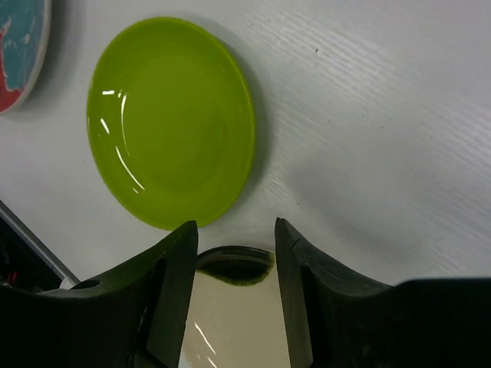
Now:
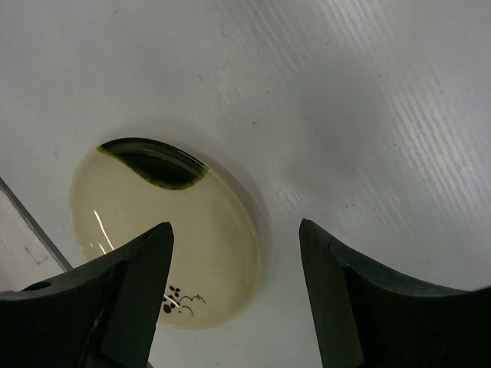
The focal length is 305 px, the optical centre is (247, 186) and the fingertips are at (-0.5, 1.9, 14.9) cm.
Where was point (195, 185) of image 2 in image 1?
[269, 274]
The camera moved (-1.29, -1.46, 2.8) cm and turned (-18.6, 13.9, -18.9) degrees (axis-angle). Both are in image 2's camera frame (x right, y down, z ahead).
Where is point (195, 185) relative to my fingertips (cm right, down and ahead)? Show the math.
In image 1: (269, 274)
Lens distortion: small, but the point shifts too little to triangulate reliably
Depth by eye ≈ 20.3 cm
Right of the camera = (x - centre x) × depth / focal length = (195 - 247) × 20.3 / 305 = -3.5 cm
Down from the camera = (y - centre y) × depth / focal length = (185 - 186) × 20.3 / 305 = -0.1 cm
Offset = (right, down, depth) - fingertips = (-3.5, -0.1, 20.3) - (-0.5, 1.9, 14.9) = (-3.0, -2.0, 5.4) cm
Between the fingers? no
